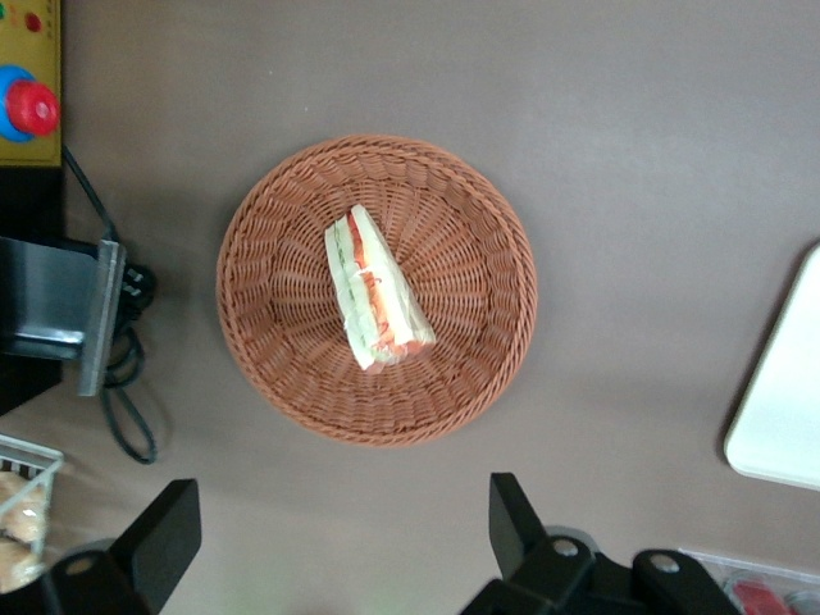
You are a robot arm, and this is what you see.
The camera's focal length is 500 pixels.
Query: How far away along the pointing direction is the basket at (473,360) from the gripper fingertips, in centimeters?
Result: 33 cm.
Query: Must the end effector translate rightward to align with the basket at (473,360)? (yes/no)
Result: yes
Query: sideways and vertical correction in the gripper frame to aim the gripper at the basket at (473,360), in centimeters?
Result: Move the gripper 7 cm right and 5 cm down.
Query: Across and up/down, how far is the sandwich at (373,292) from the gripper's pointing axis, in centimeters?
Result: You'd move 2 cm left and 3 cm up.
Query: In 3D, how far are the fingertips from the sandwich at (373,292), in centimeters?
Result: 25 cm, roughly.
